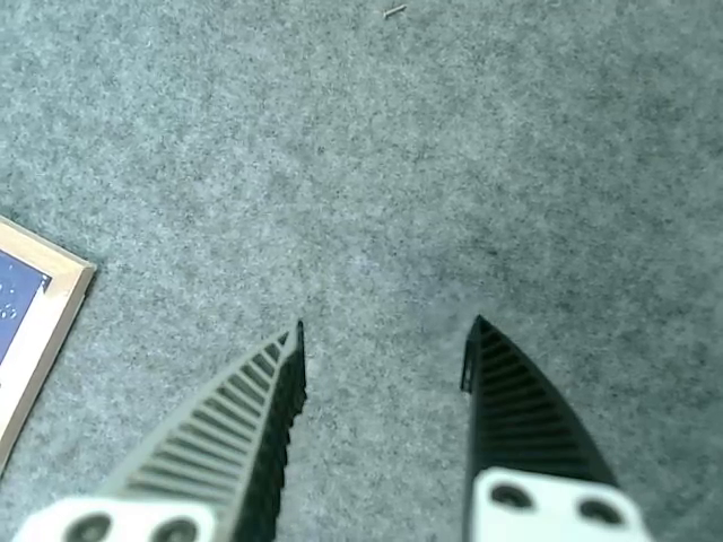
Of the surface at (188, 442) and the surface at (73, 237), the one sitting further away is the surface at (73, 237).
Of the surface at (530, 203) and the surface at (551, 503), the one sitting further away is the surface at (530, 203).
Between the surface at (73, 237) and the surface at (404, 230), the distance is 4.9 in.
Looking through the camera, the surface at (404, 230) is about 7.2 in away.
